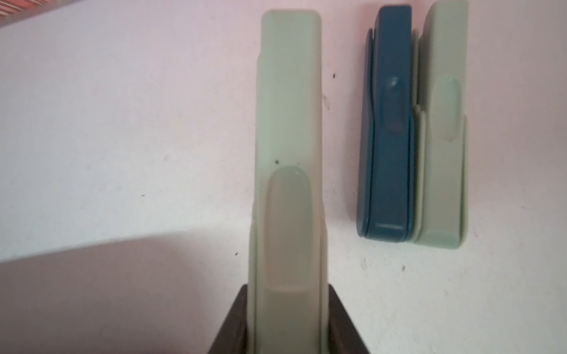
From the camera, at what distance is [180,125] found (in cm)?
19.2

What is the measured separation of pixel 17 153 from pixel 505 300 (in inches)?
15.99

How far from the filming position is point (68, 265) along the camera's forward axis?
0.633 ft

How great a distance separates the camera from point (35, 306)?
0.633 feet

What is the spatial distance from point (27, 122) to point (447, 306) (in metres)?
0.38

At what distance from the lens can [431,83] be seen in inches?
5.19

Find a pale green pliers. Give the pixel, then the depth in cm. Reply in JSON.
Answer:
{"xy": [288, 123], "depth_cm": 7.6}

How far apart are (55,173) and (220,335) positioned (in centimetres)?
23.6

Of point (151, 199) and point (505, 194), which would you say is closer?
point (505, 194)

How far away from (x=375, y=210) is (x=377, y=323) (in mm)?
74

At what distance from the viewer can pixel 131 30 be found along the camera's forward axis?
0.703ft

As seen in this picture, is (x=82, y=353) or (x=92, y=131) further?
(x=92, y=131)

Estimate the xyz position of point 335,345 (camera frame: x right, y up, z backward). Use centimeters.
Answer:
(1.6, -4.8, -7.1)

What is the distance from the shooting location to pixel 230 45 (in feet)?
0.64

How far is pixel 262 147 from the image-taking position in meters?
0.07

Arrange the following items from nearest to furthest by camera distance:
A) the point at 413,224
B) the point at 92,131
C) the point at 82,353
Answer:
1. the point at 413,224
2. the point at 82,353
3. the point at 92,131

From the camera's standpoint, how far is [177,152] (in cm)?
18.9

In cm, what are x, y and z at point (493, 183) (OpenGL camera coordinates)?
(14.0, -0.4, -15.0)
